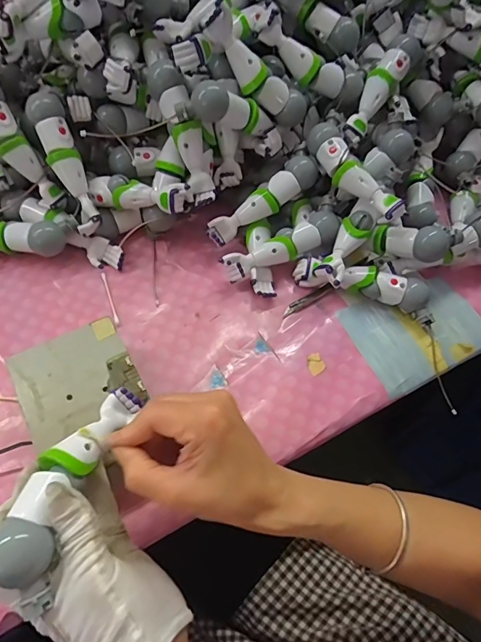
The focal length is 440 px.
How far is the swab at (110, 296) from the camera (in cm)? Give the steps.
Edges: (102, 272), (118, 326)
True size ≈ 6.0 cm
Size in pixels = sqrt((118 - 102)^2 + (326 - 272)^2) = 56 px
Depth = focal length * true size / size in pixels = 440 * 6.0 / 56 = 47.1 cm
